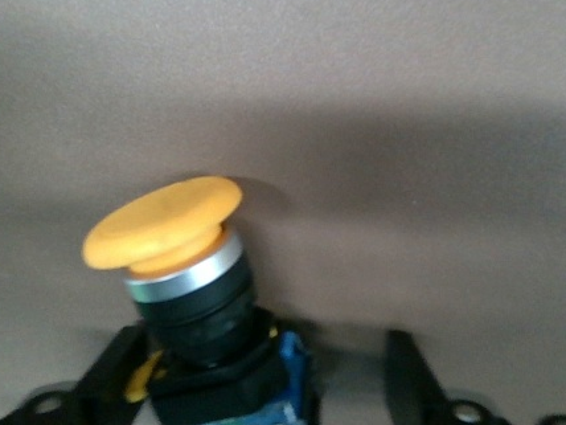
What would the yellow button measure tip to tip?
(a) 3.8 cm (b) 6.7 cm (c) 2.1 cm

a

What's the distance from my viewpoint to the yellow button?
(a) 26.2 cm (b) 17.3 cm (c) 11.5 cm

c

